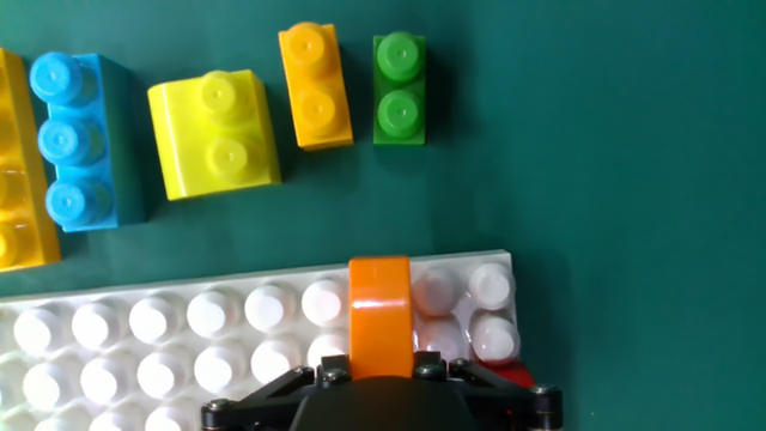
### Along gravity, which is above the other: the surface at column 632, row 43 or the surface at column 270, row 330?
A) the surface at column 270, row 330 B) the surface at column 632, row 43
A

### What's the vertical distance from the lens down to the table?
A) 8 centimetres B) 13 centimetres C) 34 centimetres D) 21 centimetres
C

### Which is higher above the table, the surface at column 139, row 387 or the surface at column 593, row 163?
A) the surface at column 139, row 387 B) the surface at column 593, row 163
A

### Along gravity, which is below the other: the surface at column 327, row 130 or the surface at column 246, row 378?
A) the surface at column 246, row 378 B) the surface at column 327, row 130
A

